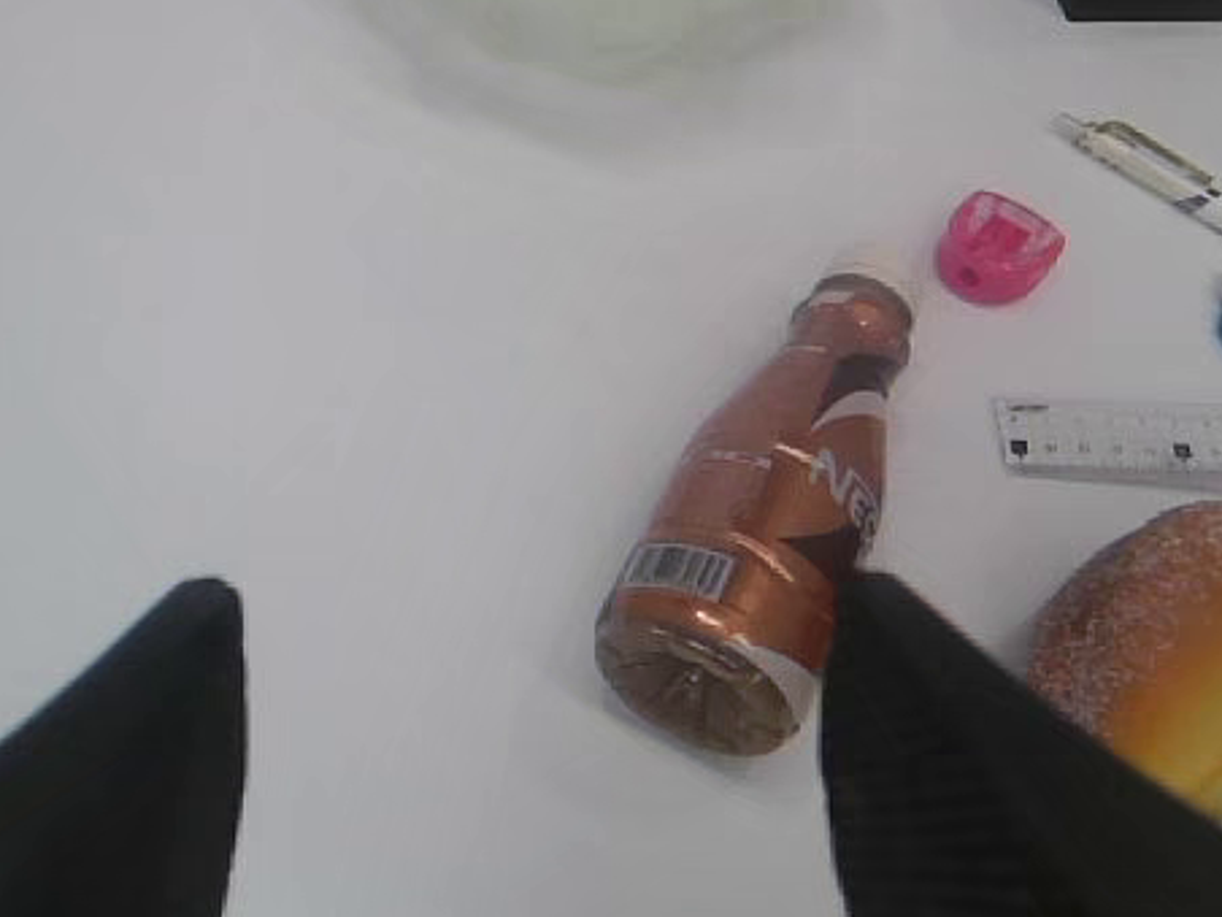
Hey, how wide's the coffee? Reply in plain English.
Roughly 5.2 cm.

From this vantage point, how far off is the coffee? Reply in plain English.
Looks like 33.9 cm.

